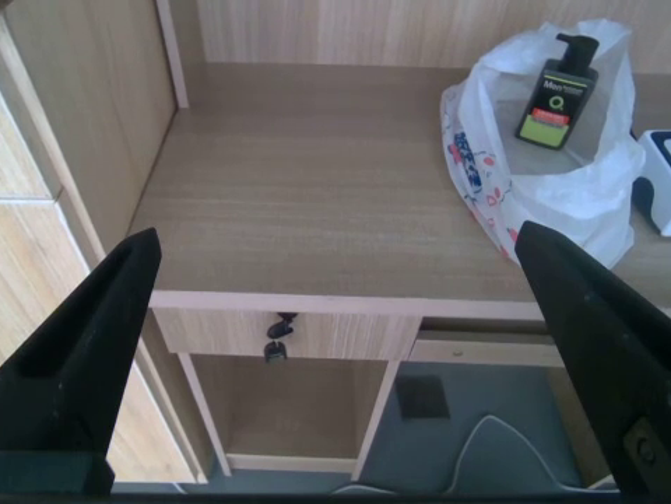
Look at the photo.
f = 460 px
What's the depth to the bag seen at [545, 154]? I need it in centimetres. 61.8 centimetres
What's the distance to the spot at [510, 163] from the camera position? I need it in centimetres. 59.3 centimetres
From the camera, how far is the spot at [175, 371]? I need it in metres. 0.648 metres
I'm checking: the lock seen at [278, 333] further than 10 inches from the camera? yep
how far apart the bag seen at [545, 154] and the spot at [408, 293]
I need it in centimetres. 30.2 centimetres
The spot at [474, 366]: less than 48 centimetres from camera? nope
